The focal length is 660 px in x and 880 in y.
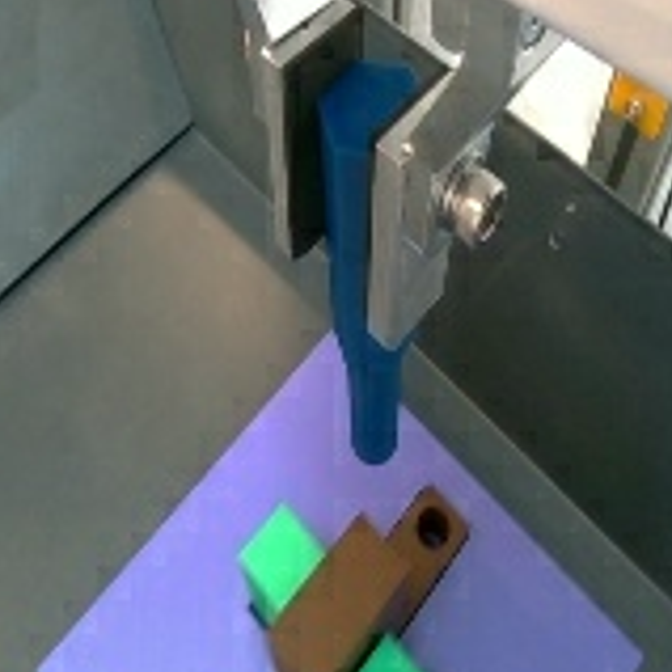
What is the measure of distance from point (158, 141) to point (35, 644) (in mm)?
325

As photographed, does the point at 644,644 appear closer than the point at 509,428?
Yes

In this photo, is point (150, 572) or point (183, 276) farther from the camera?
point (183, 276)

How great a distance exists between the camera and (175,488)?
1.453 ft

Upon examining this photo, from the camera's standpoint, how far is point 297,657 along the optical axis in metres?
0.266

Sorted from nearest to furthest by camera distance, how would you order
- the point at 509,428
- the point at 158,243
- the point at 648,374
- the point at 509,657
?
1. the point at 509,657
2. the point at 648,374
3. the point at 509,428
4. the point at 158,243

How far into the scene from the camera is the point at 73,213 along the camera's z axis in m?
0.540

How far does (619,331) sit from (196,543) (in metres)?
0.253

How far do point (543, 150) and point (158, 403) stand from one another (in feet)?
0.937

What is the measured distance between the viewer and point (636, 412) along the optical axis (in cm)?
37.8

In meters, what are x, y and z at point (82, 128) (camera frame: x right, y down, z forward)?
(-0.208, -0.127, 0.544)

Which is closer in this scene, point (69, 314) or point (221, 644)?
point (221, 644)

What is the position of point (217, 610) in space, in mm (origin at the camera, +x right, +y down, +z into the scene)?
(-65, 113, 353)

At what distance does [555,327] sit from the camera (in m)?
0.395

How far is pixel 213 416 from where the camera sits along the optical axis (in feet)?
1.530

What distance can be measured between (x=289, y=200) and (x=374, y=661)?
0.196 metres

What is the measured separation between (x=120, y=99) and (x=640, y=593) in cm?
48.5

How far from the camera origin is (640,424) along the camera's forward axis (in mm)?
379

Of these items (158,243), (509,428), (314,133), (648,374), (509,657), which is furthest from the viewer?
(158,243)

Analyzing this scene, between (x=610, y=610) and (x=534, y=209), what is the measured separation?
19.3cm

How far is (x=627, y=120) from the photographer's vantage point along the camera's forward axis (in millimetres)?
385

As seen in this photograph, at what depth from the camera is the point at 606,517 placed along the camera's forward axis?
1.376ft

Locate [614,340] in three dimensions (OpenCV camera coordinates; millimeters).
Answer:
(156, 2, 371)
